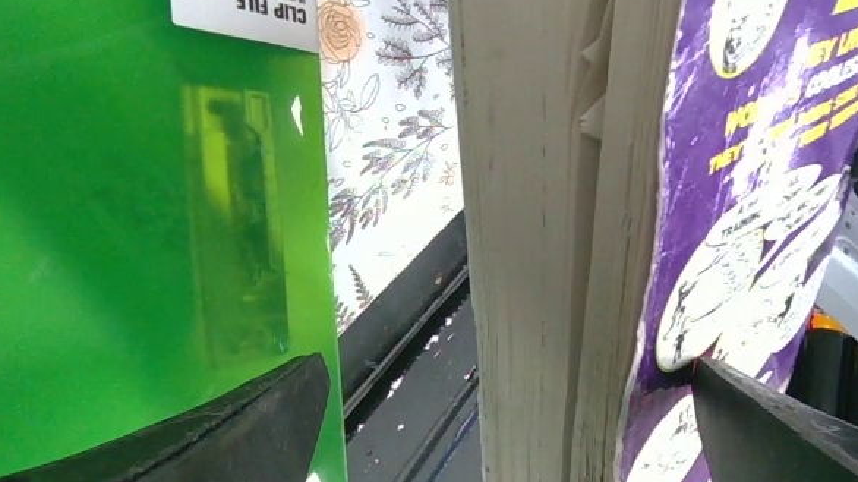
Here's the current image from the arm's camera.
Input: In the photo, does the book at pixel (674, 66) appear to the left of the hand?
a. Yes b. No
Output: b
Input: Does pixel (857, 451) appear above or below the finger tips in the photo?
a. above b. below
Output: b
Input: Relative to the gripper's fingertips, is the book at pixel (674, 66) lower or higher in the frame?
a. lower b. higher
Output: b
